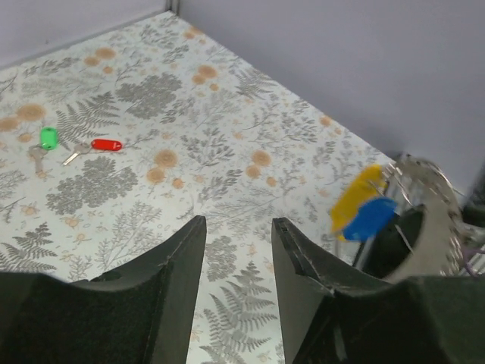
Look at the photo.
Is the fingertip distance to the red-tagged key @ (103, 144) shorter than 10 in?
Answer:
nope
